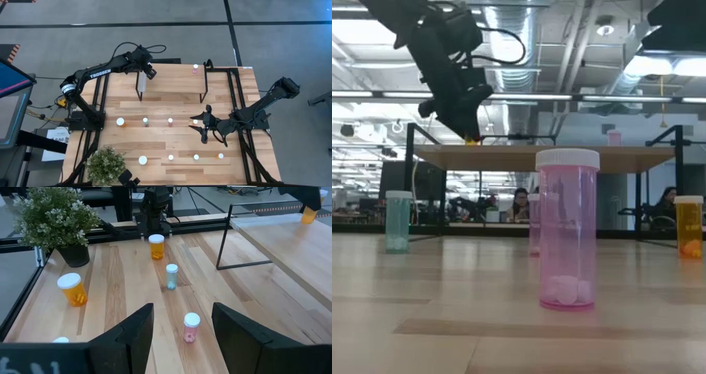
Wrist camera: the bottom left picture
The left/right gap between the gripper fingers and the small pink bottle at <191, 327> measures 27 mm to the right.
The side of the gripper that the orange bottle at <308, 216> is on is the right.
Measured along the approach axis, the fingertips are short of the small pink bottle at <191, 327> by 137 mm.
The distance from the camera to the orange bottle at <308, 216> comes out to 357 mm.
